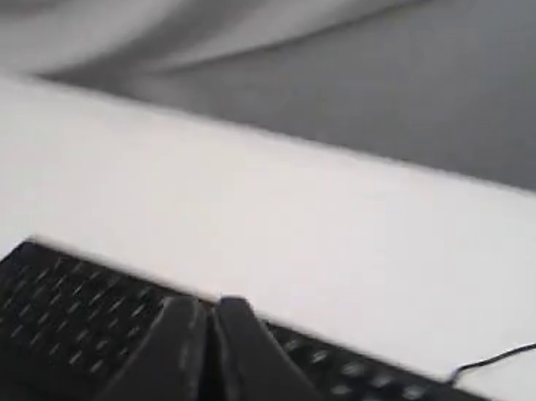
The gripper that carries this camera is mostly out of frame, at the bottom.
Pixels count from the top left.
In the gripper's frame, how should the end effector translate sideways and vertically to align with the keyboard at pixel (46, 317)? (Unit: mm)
Shift 112 mm left and 211 mm down.
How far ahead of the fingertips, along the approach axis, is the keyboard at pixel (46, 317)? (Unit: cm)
Something like 37.7 cm.
